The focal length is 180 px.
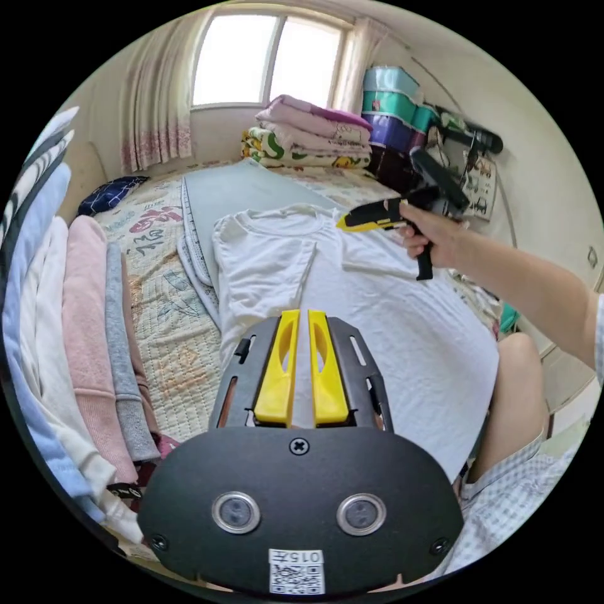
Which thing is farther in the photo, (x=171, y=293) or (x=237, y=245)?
(x=237, y=245)

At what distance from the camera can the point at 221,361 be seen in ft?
0.72

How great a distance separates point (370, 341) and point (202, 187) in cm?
89.6

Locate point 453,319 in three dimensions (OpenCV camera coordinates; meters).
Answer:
(0.340, 0.027, 0.310)

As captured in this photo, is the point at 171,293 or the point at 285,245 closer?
the point at 171,293

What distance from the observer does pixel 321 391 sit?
7.0cm

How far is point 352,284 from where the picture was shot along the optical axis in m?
0.32

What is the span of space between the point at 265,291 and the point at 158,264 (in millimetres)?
285

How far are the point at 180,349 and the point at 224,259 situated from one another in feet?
0.60

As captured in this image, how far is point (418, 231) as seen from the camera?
205 mm

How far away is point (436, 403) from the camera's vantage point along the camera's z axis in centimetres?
19.6

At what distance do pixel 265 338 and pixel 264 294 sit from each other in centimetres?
18.9

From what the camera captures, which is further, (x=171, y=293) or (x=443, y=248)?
(x=171, y=293)

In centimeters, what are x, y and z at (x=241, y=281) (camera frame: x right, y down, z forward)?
(-10.2, -4.5, 28.5)

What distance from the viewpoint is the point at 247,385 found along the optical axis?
7.0cm

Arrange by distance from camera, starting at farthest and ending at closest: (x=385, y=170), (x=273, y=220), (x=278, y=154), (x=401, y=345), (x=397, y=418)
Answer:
(x=385, y=170) → (x=278, y=154) → (x=273, y=220) → (x=401, y=345) → (x=397, y=418)

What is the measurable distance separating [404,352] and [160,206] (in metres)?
0.92

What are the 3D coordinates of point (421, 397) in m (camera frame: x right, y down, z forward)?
(0.173, 0.130, 0.202)

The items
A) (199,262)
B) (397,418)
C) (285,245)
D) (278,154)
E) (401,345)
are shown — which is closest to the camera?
(397,418)

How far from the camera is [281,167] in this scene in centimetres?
104.0

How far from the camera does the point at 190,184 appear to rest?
26.40 inches

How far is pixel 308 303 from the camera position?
27.8cm

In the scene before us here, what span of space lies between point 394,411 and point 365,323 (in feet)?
0.45
